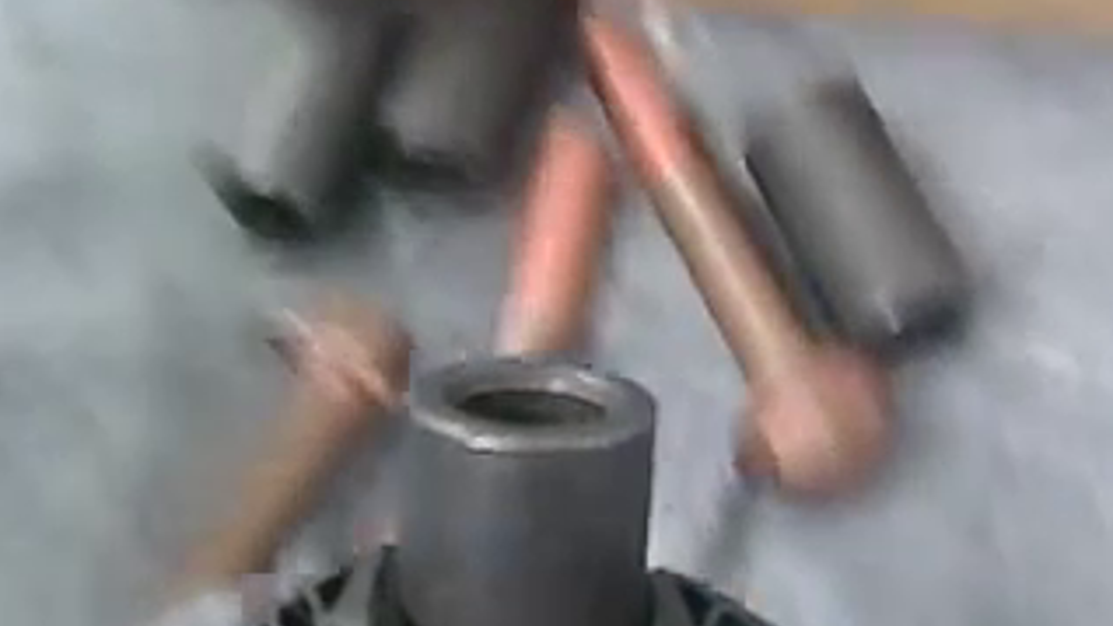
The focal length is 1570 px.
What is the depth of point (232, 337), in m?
0.214
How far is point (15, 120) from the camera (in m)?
0.240
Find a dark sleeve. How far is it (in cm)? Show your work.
Position in the image: (516, 613)
Edges: (408, 615), (646, 624)
Size in the image = sqrt((646 - 408)**2 + (624 - 615)**2) = 238 px
Actual size ~ 1.8 cm
Depth = focal length * actual size / size in the image = 1570 * 1.8 / 238 = 11.9 cm
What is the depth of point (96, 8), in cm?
25.0
